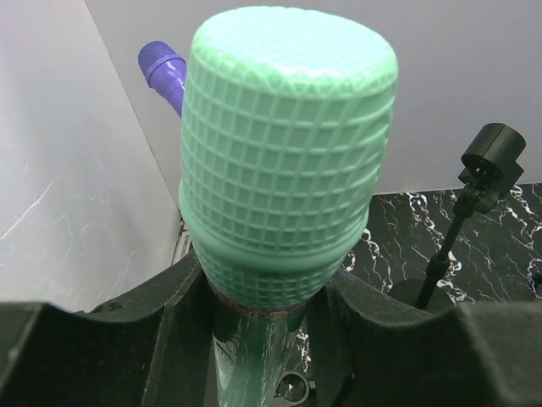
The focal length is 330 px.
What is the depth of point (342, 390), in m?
0.073
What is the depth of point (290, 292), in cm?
8.5
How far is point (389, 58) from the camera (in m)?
0.058
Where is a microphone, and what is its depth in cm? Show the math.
Position in the image: (163, 67)
Endpoints: (154, 88), (183, 60)
Span in the image = √((183 - 154)² + (88 - 60)²) = 40 px
Actual span ≈ 4.5 cm
Depth = focal length × actual span / span in the image = 330 × 4.5 / 40 = 37.1 cm
